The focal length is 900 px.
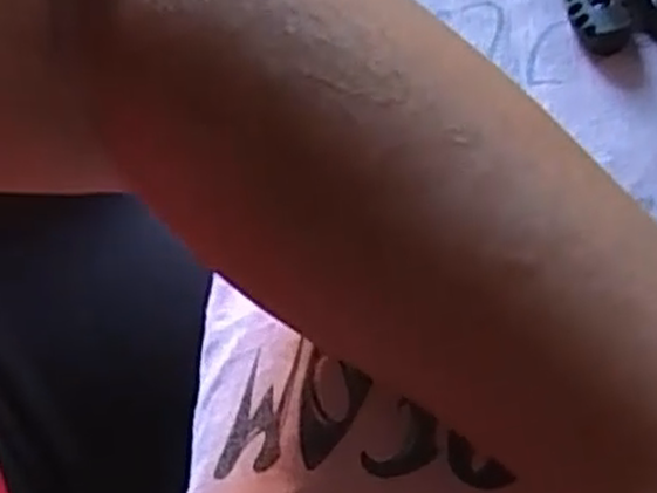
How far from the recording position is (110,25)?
0.166 meters

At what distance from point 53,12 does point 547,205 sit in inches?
3.55

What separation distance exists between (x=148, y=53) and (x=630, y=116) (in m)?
0.147

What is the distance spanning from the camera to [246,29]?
163 mm

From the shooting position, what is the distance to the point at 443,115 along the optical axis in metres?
0.161

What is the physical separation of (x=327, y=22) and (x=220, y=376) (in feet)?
0.400

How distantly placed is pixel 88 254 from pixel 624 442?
0.209 m

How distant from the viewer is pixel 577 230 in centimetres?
15.6

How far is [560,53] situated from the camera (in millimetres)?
265

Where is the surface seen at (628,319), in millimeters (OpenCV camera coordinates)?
(51, 12, 150)

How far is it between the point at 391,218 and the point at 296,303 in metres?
0.040

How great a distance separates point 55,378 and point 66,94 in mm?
143

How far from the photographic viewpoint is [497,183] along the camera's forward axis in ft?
0.513

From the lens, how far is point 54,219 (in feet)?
1.028

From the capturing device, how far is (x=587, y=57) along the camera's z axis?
263 mm

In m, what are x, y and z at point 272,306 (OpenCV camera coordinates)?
(-0.012, 0.013, 0.200)

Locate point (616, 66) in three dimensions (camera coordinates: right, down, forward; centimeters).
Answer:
(8.4, -5.2, 26.1)

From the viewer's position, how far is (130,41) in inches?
6.51
